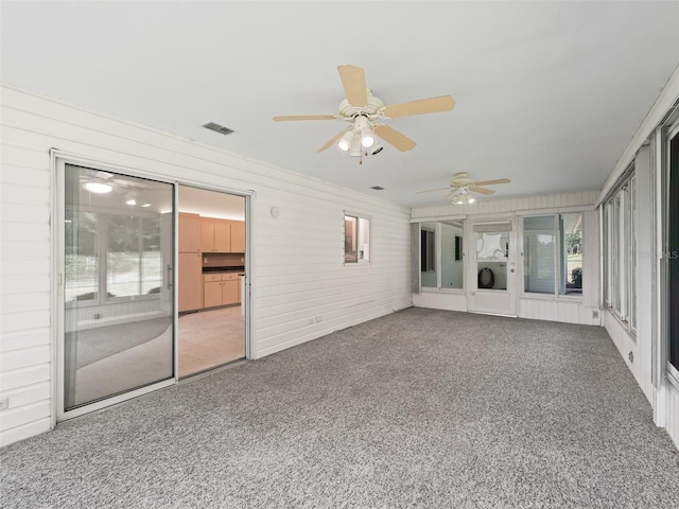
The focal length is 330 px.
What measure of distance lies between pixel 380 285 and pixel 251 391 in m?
4.32

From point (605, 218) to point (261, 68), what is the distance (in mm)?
6233

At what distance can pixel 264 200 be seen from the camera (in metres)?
4.39

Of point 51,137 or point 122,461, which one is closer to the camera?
point 122,461

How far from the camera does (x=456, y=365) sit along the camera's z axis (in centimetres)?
396

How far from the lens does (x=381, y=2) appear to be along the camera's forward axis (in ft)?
5.40

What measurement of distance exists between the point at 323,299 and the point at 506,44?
4.22 m

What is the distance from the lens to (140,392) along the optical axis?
3.15 meters

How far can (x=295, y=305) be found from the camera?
4.88m

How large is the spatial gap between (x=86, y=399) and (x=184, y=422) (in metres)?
0.97

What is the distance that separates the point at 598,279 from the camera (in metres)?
6.10

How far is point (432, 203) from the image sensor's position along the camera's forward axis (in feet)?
25.2

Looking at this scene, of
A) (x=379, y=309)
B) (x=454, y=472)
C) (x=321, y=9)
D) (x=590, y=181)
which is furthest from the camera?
(x=379, y=309)

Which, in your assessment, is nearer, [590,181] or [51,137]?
[51,137]

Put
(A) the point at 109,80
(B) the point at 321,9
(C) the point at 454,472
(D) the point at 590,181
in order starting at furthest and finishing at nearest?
(D) the point at 590,181 > (A) the point at 109,80 > (C) the point at 454,472 > (B) the point at 321,9

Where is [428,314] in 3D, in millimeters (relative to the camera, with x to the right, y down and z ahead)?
(1977, 1338, 7332)

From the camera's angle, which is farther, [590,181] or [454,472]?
[590,181]

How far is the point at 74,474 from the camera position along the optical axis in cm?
201

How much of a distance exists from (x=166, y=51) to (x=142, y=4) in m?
0.39

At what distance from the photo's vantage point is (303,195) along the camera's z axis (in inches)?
199

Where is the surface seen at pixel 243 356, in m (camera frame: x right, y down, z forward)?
(-1.26, 1.34, 4.30)

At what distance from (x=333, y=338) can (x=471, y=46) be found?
4.26 m

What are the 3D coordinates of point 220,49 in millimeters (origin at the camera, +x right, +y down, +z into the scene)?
(-737, -1267, 2027)
